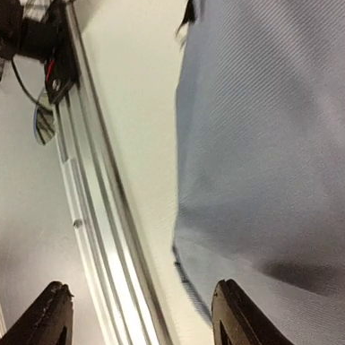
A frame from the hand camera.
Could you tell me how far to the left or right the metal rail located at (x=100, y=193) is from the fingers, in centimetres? 5.3cm to the left
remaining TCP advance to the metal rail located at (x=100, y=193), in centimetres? approx. 21.9cm
